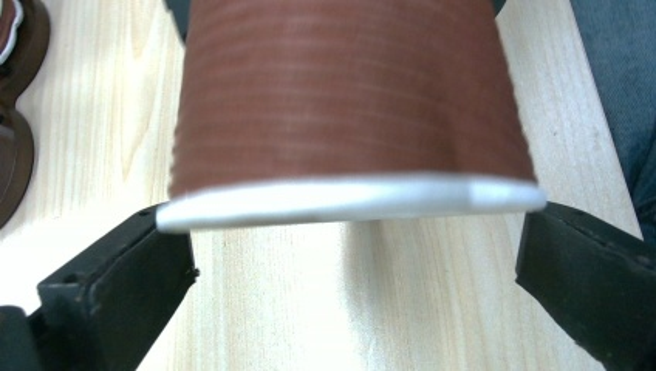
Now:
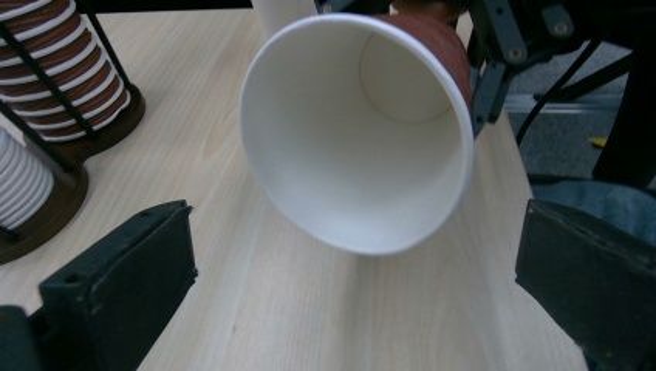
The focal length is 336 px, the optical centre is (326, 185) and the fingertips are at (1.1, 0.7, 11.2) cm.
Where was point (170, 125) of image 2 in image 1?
[85, 28]
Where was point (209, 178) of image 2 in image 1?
[149, 86]
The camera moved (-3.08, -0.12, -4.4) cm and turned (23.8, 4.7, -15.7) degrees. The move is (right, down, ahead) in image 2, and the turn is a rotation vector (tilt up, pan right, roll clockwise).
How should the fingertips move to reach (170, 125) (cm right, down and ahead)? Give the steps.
Same point in image 1: (85, 28)
Lens distortion: small
Corrected for the turn = (85, 28) rotated by (-23.8, -4.7, 15.7) degrees = (107, 116)
Parallax in x = 107 − 170 = -63 px
Pixels from centre = 107 − 326 = -219 px
Depth = (focal length × move right − pixels from centre × move ahead) / parallax = (336 × (-3.08) − (-219) × (-4.4)) / (-63) = (-1034.88 − 963.6) / (-63) = -1998.48 / (-63) = 31.7 cm
Right of the camera = (x − centre x) × depth / focal length = (170 − 326) × 31.7 / 336 = -14.7 cm
Down from the camera = (y − centre y) × depth / focal length = (125 − 185) × 31.7 / 336 = -5.7 cm
From the fingertips = (right, down, depth) − fingertips = (-14.7, -5.7, 31.7) − (1.1, 0.7, 11.2) = (-15.8, -6.4, 20.5) cm
Would closing now pinch that exact spot? no
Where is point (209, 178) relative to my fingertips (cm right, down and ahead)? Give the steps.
Same point in image 1: (149, 86)
Lens distortion: small
Corrected for the turn = (149, 86) rotated by (-23.8, -4.7, 15.7) degrees = (139, 179)
Parallax in x = 139 − 209 = -70 px
Pixels from centre = 139 − 326 = -187 px
Depth = (focal length × move right − pixels from centre × move ahead) / parallax = (336 × (-3.08) − (-187) × (-4.4)) / (-70) = (-1034.88 − 822.8) / (-70) = -1857.68 / (-70) = 26.5 cm
Right of the camera = (x − centre x) × depth / focal length = (209 − 326) × 26.5 / 336 = -9.2 cm
Down from the camera = (y − centre y) × depth / focal length = (178 − 185) × 26.5 / 336 = -0.6 cm
From the fingertips = (right, down, depth) − fingertips = (-9.2, -0.6, 26.5) − (1.1, 0.7, 11.2) = (-10.3, -1.3, 15.3) cm
Would closing now pinch that exact spot? no
